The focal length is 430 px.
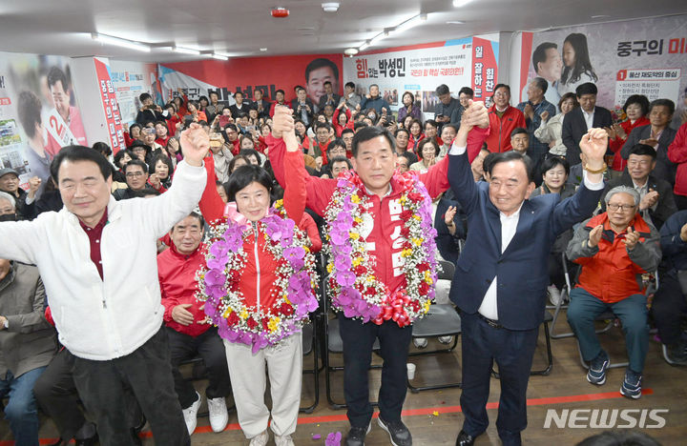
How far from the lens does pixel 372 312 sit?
245 cm

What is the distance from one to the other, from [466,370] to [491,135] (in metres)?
5.01

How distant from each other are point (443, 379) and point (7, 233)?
3.12 m

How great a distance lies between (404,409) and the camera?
3219 millimetres

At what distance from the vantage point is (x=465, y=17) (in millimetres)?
6883

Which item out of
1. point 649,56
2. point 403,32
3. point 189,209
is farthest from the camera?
point 403,32

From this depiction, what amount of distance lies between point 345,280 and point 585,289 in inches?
93.9

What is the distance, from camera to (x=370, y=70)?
49.0 feet

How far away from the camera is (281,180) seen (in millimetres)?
2549

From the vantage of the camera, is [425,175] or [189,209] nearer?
[189,209]

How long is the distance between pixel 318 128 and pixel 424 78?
5775 mm

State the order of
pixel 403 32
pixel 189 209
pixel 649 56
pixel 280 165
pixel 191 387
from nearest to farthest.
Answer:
1. pixel 189 209
2. pixel 280 165
3. pixel 191 387
4. pixel 649 56
5. pixel 403 32

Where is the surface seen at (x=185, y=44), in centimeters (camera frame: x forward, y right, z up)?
(914, -339, 384)

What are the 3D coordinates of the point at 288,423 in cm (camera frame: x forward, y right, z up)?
(272, -35, -128)

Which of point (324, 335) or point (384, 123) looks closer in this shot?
point (324, 335)

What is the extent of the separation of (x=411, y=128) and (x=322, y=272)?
5.02m

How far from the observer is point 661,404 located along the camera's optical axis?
316 centimetres

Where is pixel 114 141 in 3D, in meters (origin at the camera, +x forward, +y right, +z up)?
(10.12, -5.43, 1.94)

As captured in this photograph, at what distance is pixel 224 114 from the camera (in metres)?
11.8

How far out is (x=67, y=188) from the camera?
6.44ft

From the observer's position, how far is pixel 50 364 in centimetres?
291

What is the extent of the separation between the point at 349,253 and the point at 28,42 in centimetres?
686

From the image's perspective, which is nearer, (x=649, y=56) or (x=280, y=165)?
(x=280, y=165)
